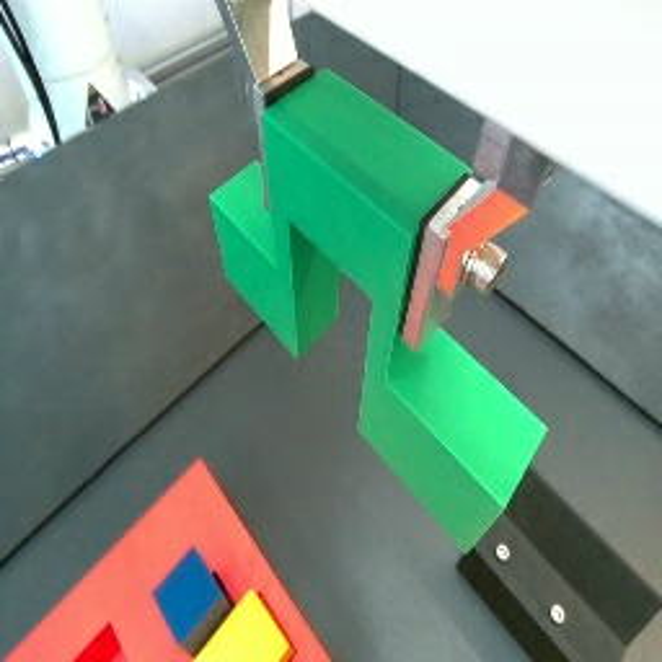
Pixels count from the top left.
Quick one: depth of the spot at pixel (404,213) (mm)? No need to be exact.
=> about 118 mm
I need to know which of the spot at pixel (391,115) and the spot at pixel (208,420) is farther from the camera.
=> the spot at pixel (208,420)
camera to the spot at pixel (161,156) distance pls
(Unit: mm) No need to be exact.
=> about 397 mm
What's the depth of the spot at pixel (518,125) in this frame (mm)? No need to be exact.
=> about 68 mm
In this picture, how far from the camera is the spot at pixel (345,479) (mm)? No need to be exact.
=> about 384 mm
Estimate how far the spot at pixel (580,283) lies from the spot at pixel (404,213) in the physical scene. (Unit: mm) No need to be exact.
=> about 402 mm
